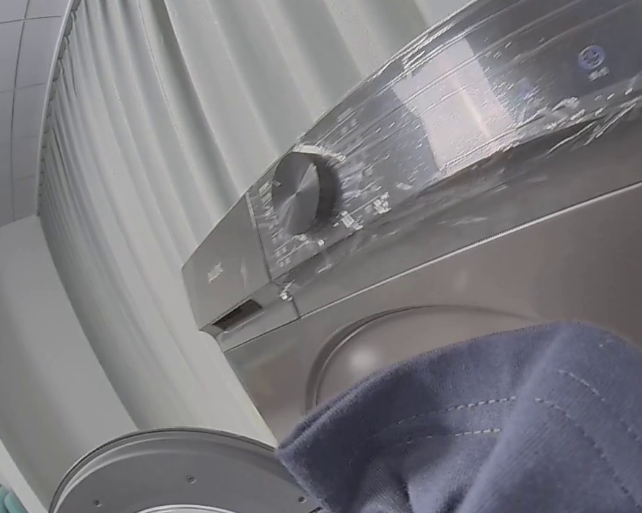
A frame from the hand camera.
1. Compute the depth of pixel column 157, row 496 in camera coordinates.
roughly 37.8 centimetres
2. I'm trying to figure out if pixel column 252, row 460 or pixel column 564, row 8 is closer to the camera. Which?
pixel column 564, row 8
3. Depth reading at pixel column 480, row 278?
roughly 20.4 centimetres
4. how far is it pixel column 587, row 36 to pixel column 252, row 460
roughly 46.3 centimetres
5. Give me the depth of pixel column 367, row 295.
roughly 27.2 centimetres
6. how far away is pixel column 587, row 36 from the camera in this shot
roughly 13.1 centimetres
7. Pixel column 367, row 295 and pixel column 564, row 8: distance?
roughly 21.4 centimetres
